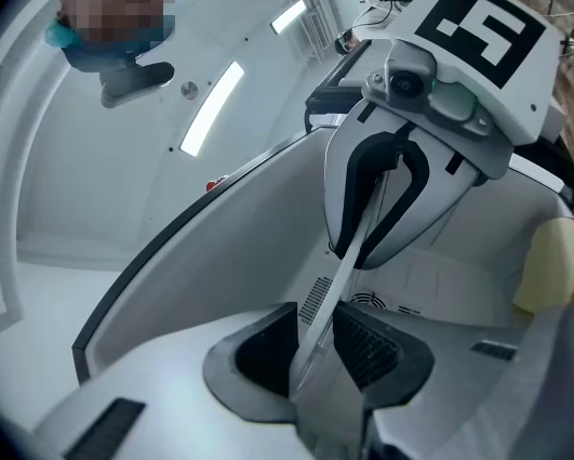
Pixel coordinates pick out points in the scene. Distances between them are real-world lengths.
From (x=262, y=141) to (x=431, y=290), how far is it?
3145 mm

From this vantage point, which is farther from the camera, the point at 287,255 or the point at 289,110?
the point at 289,110

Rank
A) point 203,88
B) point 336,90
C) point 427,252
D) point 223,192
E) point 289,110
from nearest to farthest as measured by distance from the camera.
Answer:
point 223,192 → point 336,90 → point 427,252 → point 203,88 → point 289,110

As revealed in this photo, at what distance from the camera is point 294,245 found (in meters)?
0.225

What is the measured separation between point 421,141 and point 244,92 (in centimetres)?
295.4

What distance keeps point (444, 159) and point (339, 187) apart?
8.0 cm

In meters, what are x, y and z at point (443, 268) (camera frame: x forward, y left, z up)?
(0.206, -0.268, -0.075)

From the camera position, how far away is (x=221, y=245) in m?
0.126

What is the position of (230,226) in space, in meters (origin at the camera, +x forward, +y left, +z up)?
(0.130, 0.045, 0.002)

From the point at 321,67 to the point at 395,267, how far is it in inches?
173.61

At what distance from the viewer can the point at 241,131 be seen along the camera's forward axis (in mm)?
2321

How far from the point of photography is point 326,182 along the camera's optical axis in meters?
0.114

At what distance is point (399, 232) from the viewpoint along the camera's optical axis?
0.094 meters

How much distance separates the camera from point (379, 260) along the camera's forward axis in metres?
0.102

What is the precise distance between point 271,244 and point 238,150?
8.838 feet

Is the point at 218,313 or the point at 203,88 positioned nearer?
the point at 218,313

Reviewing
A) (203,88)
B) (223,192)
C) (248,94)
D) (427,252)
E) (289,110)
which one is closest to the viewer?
(223,192)

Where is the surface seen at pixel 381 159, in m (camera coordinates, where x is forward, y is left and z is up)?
(0.104, -0.070, 0.053)

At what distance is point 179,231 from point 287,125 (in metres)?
3.305

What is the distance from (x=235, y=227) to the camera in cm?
13.4

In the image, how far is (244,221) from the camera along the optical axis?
5.53 inches

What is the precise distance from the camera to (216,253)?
0.125 metres

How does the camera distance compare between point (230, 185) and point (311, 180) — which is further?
point (311, 180)
